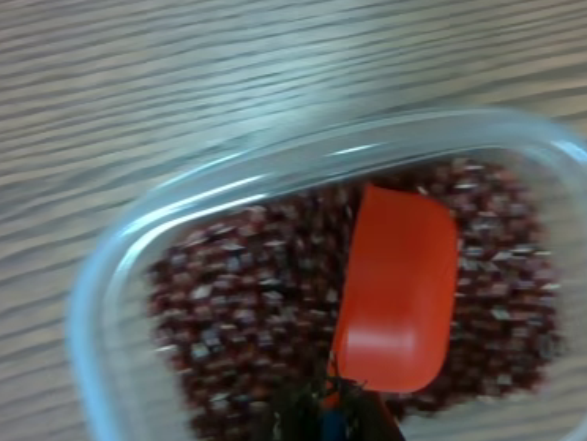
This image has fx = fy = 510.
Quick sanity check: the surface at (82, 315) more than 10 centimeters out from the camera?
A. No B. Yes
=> B. Yes
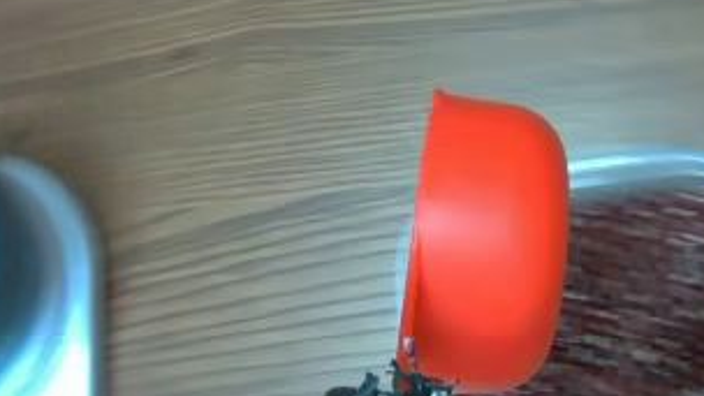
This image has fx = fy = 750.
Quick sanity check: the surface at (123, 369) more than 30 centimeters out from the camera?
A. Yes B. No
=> A. Yes
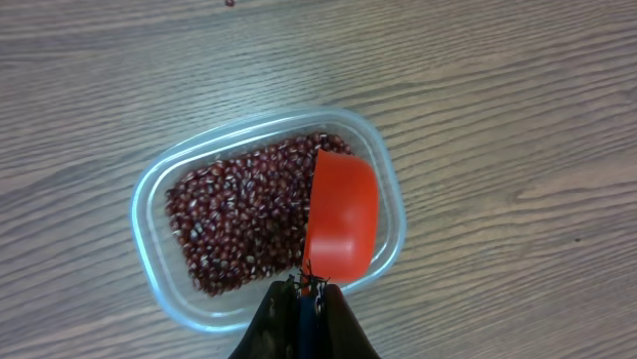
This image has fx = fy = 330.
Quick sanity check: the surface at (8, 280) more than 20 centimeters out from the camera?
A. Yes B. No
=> A. Yes
